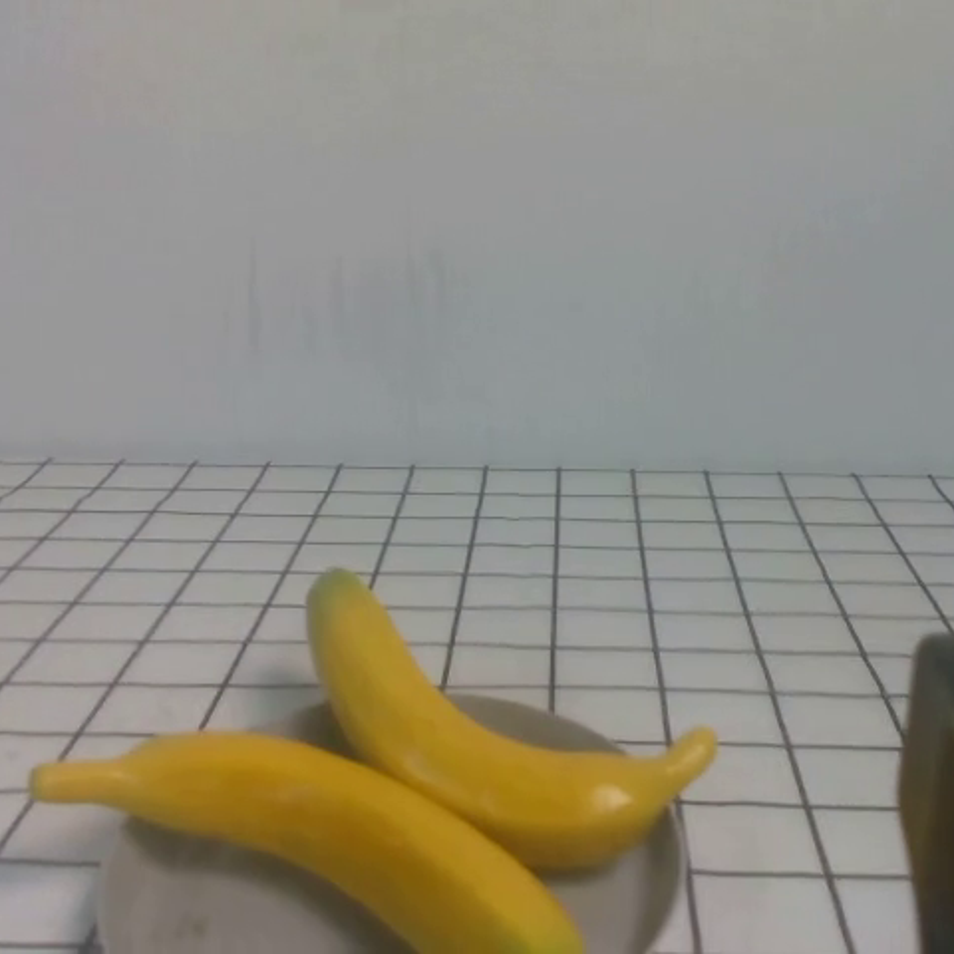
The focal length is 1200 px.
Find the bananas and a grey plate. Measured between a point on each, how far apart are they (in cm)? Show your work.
Bananas: pixel (491, 754), depth ≈ 41.2 cm
Grey plate: pixel (173, 883), depth ≈ 40.8 cm
Difference in the image plane ≈ 11.4 cm
Depth difference = 41.2 - 40.8 = 0.4 cm
Total distance = √(difference in the image plane² + depth difference²) = √(11.4² + 0.4²) = 11.4 cm
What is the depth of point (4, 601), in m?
0.607
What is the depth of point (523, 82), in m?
0.678
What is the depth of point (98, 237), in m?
0.717
